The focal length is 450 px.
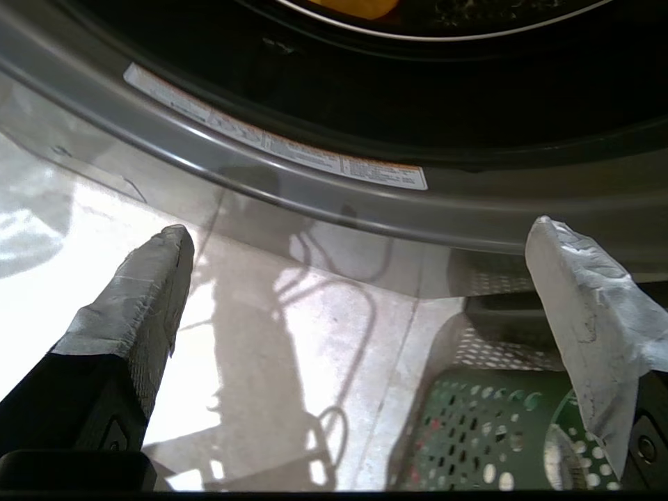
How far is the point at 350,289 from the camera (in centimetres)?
67.1

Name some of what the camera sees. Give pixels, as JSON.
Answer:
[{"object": "green laundry basket", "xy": [482, 425]}]

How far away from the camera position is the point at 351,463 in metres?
0.65

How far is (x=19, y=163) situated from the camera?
584 millimetres

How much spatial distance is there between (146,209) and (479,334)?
512mm

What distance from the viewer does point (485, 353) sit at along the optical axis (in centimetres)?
65.1

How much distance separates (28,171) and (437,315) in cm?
61.0

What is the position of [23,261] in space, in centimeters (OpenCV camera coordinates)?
(-40.4, 1.5, 57.0)

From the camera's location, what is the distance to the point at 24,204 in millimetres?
579

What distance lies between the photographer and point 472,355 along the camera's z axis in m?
0.67

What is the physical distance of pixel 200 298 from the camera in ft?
2.09

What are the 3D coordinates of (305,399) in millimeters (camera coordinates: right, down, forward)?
(-42, 216, 654)

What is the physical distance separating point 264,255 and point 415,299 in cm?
23.8

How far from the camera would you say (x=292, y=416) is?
0.65 m

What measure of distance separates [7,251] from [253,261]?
1.047 feet
